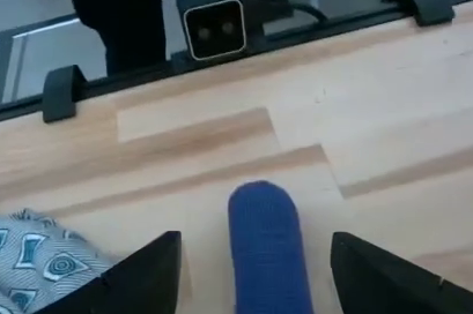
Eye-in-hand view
**Question:** how far sideways is the roll at (273, 284) from the tool tip
Measure in cm. Return JSON. Positive means right.
**Answer:** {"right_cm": 1.4}

**Question:** How far must I push the gripper forward so the fingertips line up with the roll at (273, 284), in cm? Return JSON.
**Answer:** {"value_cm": 5.1}

**Question:** In the robot's wrist image, does the tool tip move up or down to aim at the roll at (273, 284)? Return JSON.
**Answer:** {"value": "down"}

